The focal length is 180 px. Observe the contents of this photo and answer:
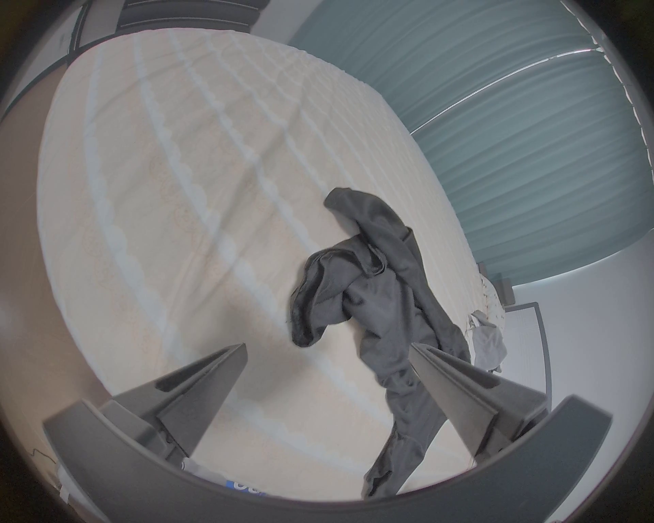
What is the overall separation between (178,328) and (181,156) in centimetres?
15.1

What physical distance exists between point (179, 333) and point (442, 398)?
16.1cm

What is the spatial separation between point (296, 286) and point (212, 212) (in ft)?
0.332

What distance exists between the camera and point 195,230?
0.121m

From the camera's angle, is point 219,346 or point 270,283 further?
point 270,283

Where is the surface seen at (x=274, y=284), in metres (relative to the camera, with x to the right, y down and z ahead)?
(-0.046, 0.020, 0.153)

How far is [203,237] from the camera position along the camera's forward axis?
0.407 feet

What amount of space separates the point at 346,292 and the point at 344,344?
0.188 ft

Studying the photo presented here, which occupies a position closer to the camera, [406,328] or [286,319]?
[286,319]

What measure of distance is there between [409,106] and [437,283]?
1455 mm

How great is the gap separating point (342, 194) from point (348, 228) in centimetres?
4.7

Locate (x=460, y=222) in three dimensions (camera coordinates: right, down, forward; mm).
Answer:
(1185, -340, 1312)

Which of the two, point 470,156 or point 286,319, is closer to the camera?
point 286,319

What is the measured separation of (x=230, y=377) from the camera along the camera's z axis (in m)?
0.072

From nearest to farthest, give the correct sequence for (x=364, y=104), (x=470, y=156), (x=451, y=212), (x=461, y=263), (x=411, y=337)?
(x=411, y=337) → (x=364, y=104) → (x=461, y=263) → (x=451, y=212) → (x=470, y=156)

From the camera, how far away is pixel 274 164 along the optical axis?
18.7cm

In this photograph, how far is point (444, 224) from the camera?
0.644 metres

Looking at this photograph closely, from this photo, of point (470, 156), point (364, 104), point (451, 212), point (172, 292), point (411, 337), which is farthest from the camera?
point (470, 156)

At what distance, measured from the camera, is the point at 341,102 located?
1.240 feet

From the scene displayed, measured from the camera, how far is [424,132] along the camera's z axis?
43.10 inches

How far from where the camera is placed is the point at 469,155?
987mm

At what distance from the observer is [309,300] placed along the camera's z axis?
0.151 m

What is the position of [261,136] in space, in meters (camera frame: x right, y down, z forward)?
(-0.080, -0.155, 0.184)
